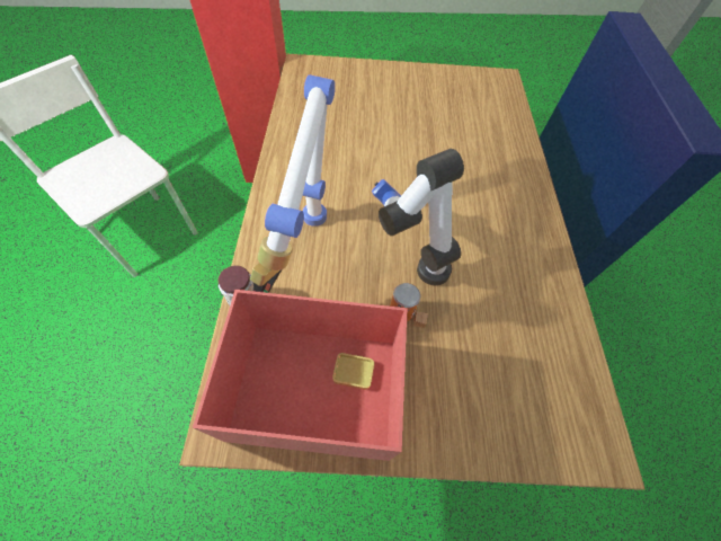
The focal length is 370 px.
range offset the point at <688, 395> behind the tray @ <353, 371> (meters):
0.8
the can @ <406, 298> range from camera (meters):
1.0
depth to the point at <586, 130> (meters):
1.6
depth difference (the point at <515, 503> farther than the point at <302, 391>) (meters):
0.6
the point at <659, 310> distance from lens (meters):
2.0
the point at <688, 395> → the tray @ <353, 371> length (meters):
1.8
